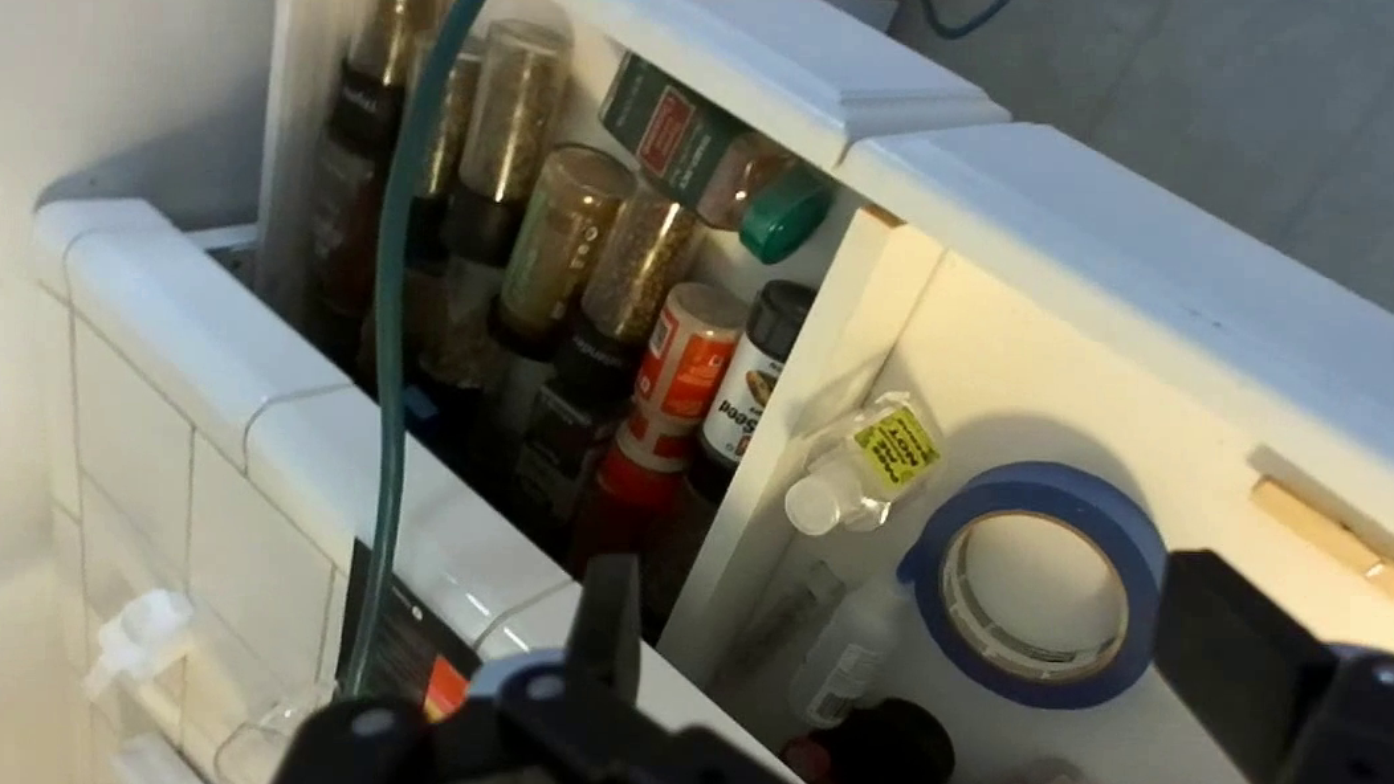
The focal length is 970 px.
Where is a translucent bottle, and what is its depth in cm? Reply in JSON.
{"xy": [876, 456], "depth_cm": 40.0}
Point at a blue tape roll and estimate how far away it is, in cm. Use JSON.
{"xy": [1040, 489], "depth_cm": 39.6}
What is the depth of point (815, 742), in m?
0.52
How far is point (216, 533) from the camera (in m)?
0.50
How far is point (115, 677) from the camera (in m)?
0.57
